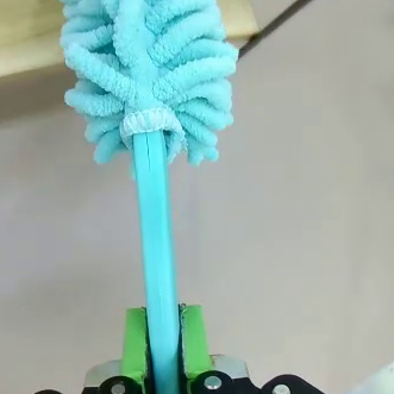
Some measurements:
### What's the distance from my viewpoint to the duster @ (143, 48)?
About 4.6 inches.

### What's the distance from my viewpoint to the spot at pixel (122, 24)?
About 4.4 inches.

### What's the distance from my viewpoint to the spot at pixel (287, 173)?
About 19.3 inches.

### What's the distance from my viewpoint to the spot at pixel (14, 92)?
About 15.2 inches.

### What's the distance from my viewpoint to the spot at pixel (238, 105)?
About 18.7 inches.

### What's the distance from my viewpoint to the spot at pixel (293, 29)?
About 20.2 inches.

